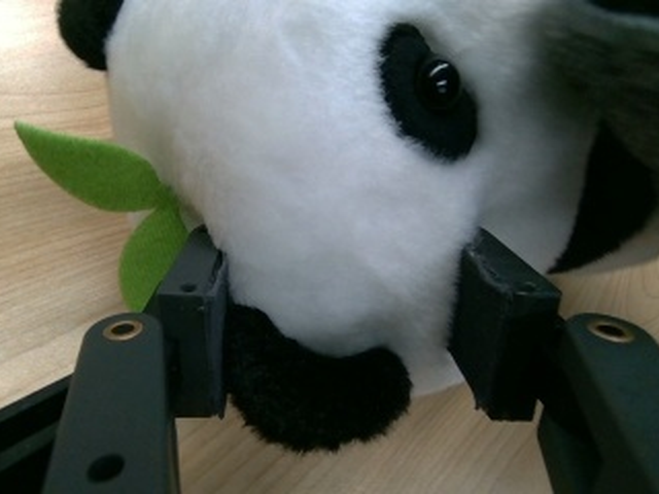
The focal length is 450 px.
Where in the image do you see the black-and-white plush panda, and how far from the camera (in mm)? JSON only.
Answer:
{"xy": [318, 206], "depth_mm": 92}

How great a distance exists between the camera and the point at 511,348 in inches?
3.01

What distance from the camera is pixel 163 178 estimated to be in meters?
0.11

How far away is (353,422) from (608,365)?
0.172 feet

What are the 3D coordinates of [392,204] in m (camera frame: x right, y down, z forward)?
(0.013, -0.009, 0.095)

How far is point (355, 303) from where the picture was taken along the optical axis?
0.326 feet

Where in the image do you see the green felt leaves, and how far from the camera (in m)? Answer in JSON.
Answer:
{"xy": [101, 186], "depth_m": 0.112}

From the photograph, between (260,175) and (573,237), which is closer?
(260,175)

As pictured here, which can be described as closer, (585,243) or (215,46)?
(215,46)

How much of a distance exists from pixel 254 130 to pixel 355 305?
4.3cm

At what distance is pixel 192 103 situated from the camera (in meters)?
0.09

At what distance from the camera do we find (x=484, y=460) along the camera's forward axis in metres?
0.16

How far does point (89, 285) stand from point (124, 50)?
0.07 meters

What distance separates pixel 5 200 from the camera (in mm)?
130

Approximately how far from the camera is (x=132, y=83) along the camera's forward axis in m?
0.10

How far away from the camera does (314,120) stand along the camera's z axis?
88mm

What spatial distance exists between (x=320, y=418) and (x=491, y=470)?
0.09 meters

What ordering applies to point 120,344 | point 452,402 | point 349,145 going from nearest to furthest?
point 120,344
point 349,145
point 452,402

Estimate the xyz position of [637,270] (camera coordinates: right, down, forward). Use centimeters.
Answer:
(16.6, 1.3, 25.6)
